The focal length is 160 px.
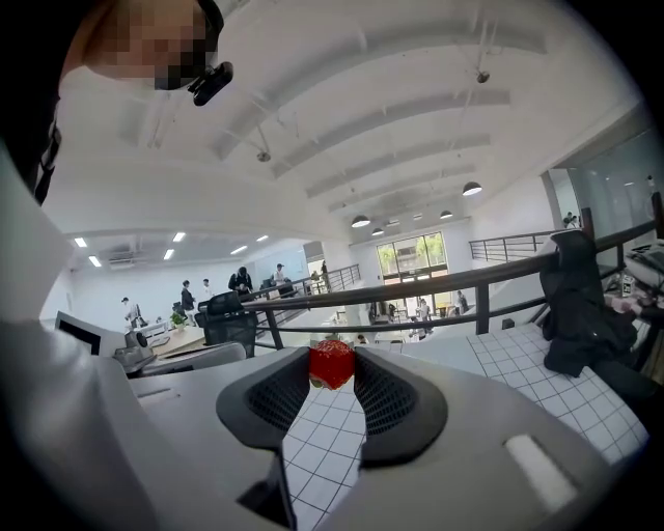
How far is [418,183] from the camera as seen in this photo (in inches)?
173.79

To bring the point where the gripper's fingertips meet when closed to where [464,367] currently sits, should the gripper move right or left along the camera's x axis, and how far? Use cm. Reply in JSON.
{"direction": "right", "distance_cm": 44.6}

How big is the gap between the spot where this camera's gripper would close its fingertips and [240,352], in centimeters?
10.2

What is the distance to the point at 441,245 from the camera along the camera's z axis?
17.512ft

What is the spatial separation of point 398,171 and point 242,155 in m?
4.206

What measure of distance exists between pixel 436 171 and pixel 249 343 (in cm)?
617.7

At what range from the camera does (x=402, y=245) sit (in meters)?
5.927

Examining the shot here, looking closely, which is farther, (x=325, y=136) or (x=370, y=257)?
(x=370, y=257)

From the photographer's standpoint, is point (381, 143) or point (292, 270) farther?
point (292, 270)

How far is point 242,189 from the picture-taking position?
2.794 meters

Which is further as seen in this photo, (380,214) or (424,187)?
(380,214)

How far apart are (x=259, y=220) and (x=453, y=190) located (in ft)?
21.043

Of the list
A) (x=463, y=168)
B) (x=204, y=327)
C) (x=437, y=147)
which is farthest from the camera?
(x=463, y=168)

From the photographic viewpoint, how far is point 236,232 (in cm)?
268.9

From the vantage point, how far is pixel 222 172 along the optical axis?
7.656ft

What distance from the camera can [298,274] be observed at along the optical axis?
5527 mm

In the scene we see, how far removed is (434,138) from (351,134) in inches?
86.72

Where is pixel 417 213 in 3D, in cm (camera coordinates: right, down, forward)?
(328.6, -216.4, 545.0)

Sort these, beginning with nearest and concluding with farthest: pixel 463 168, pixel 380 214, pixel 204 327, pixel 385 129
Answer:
pixel 204 327, pixel 385 129, pixel 463 168, pixel 380 214

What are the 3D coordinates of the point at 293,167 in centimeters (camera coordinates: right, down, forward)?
(-93.1, -237.7, 323.1)

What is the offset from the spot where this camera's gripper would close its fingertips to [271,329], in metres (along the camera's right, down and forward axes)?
(-0.499, 0.445, 1.085)

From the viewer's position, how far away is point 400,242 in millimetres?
5909

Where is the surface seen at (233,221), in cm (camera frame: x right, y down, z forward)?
(-186.7, -89.6, 260.1)

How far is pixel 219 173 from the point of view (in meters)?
2.320

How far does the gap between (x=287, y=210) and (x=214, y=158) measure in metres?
2.197

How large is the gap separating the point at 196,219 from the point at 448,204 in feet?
24.106

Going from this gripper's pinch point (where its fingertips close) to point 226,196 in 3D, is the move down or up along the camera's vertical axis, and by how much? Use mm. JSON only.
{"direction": "up", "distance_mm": 1430}
